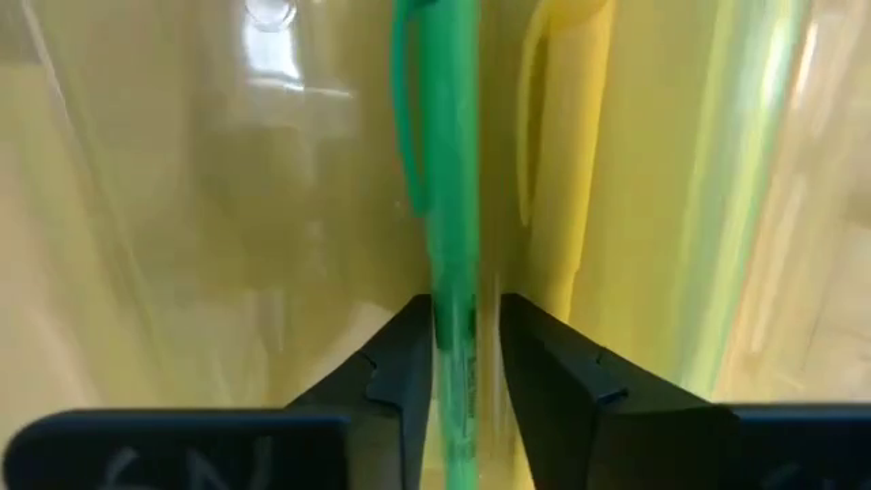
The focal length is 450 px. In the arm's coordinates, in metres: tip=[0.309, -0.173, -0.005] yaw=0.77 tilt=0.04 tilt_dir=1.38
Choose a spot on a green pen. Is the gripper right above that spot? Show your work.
Green pen: at (449, 204)
Going straight down, the gripper lands at: (476, 316)
Offset right in the picture ≈ -0.008 m
Offset up in the picture ≈ 0.031 m
Picture right, in the arm's axes = (cos(yaw), sin(yaw)) = (cos(0.77), sin(0.77)) = (0.718, 0.696)
Picture up, in the arm's axes = (-sin(yaw), cos(yaw)) = (-0.696, 0.718)
Move = offset right × picture right + offset up × picture up = -0.008 × (0.718, 0.696) + 0.031 × (-0.696, 0.718) = (-0.027, 0.017) m
Target = tip + move = (0.309, -0.173) + (-0.027, 0.017) = (0.282, -0.156) m
Length of the move = √((-0.027)² + 0.017²) = 0.032 m
Lined up (within 0.02 m)? 0.032 ≥ 0.02, so no
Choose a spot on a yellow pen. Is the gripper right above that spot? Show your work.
Yellow pen: at (566, 177)
Going straight down, the gripper lands at: (476, 316)
Offset right in the picture ≈ 0.017 m
Offset up in the picture ≈ 0.035 m
Picture right, in the arm's axes = (cos(yaw), sin(yaw)) = (cos(0.77), sin(0.77)) = (0.718, 0.696)
Picture up, in the arm's axes = (-sin(yaw), cos(yaw)) = (-0.696, 0.718)
Move = offset right × picture right + offset up × picture up = 0.017 × (0.718, 0.696) + 0.035 × (-0.696, 0.718) = (-0.012, 0.037) m
Target = tip + move = (0.309, -0.173) + (-0.012, 0.037) = (0.297, -0.136) m
Length of the move = √((-0.012)² + 0.037²) = 0.039 m
Lined up (within 0.02 m)? 0.039 ≥ 0.02, so no
